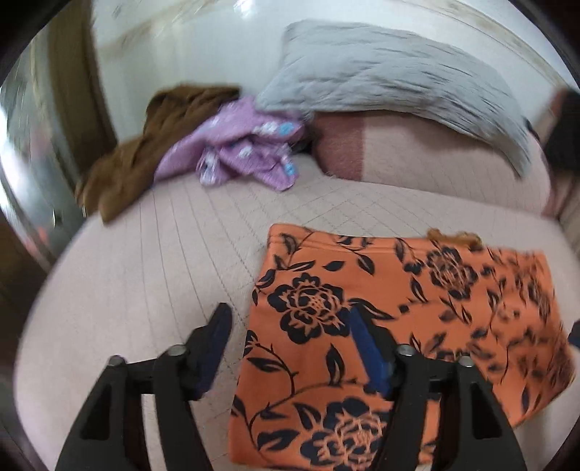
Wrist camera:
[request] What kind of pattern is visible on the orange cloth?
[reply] A dark floral and leaf pattern
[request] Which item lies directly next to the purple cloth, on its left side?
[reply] A brown cloth lies directly to the left of the purple cloth.
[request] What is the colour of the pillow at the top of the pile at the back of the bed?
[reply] Bluish grey
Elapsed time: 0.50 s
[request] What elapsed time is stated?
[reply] 0.50 s
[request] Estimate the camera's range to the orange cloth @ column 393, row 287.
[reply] 21.5 cm
